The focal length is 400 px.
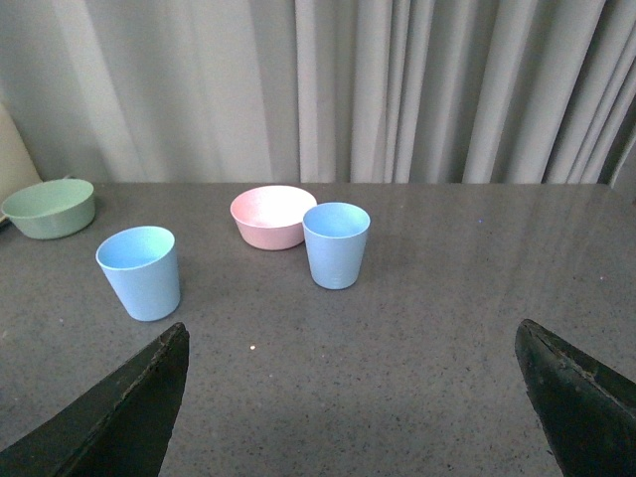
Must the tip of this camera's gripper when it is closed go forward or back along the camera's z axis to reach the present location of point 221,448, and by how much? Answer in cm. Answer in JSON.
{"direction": "forward", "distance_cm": 21.0}

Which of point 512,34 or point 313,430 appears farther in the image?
point 512,34

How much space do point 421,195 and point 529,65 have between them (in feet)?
0.848

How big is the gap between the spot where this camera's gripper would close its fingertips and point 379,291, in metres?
0.375

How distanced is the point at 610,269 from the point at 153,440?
1.936 ft

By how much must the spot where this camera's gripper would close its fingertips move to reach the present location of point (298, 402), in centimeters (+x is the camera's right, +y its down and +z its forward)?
(-2.5, 11.7, 24.5)

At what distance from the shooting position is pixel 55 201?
2.063ft

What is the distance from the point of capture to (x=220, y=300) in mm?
454

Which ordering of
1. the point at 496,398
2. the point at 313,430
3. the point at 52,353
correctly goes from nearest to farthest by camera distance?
the point at 313,430
the point at 496,398
the point at 52,353

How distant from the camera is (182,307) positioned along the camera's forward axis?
0.445 metres

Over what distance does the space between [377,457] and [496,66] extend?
0.585 m

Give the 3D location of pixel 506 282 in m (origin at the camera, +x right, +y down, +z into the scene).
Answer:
(0.231, 0.049, 0.483)

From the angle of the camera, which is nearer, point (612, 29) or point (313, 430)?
point (313, 430)

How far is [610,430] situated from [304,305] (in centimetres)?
38.5

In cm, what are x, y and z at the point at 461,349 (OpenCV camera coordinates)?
(14.4, 10.7, 39.6)

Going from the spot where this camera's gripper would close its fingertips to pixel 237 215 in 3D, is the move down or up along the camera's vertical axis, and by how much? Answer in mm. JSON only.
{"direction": "up", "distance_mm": 62}

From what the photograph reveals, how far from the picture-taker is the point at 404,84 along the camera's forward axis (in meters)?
0.614

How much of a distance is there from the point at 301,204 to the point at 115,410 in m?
0.527

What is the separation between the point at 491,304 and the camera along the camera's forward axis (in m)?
0.451

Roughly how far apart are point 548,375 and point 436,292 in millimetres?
392

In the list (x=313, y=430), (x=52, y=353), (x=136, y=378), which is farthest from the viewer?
(x=52, y=353)

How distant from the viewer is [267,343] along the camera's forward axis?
0.401 metres

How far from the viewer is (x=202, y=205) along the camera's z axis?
651 millimetres

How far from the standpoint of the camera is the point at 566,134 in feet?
2.162

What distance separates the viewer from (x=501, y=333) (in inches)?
16.24

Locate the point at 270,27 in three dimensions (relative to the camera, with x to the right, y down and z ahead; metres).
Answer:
(-0.070, -0.317, 0.576)

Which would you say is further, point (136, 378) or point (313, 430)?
point (313, 430)
